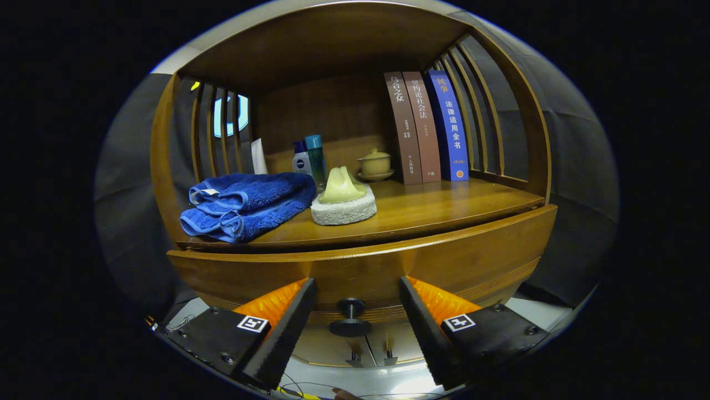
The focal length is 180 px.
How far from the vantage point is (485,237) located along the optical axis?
4.79 inches

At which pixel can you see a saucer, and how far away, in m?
(376, 177), 0.390 m

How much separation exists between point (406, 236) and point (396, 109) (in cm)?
26.9

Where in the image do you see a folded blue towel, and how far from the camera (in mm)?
(244, 203), 170 mm

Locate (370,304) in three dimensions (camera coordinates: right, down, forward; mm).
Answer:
(10, 95, 136)

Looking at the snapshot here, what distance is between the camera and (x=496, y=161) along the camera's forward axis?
23.8 cm

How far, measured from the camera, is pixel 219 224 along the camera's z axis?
151 millimetres

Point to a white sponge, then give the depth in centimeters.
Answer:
(344,210), 17.4 centimeters

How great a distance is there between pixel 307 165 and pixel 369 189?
250mm

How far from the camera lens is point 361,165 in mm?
398

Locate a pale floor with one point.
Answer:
[388,383]

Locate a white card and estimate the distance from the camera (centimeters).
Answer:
(258, 156), 37.8 centimeters

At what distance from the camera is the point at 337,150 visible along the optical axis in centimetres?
46.0

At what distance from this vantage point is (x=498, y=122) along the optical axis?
0.202m

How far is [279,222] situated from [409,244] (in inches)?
5.87

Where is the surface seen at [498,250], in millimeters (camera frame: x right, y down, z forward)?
(127, 45, 125)

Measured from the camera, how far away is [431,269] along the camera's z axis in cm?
12.8

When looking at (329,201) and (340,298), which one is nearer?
(340,298)

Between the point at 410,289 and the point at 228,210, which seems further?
the point at 228,210

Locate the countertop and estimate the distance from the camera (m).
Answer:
[460, 205], 0.182 m

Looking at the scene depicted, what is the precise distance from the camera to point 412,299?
0.320 ft

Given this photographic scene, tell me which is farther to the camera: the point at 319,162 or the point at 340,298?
the point at 319,162

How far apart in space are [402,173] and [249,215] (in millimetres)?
268
